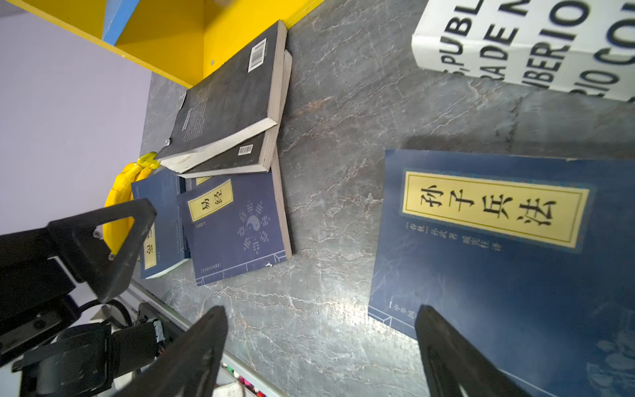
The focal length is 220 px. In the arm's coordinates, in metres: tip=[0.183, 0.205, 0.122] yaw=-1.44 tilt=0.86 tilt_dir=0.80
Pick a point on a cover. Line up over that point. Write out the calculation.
Cover: pixel (508, 235)
Spot straight below the gripper: (393, 278)
Offset right in the picture ≈ 0.074 m
Offset up in the picture ≈ 0.031 m
Picture right, in the arm's axes = (cos(yaw), sin(yaw)) = (cos(-1.44), sin(-1.44)) = (0.130, -0.991)
Picture up, in the arm's axes = (-sin(yaw), cos(yaw)) = (0.991, 0.130)
Move = offset right * picture right + offset up * picture up = 0.074 * (0.130, -0.991) + 0.031 * (0.991, 0.130) = (0.040, -0.069) m
Target = tip + move = (0.183, 0.205) + (0.040, -0.069) = (0.223, 0.136) m
Length of the move = sqrt(0.040^2 + (-0.069)^2) = 0.080 m
Already lined up (within 0.02 m)? 0.080 >= 0.02, so no
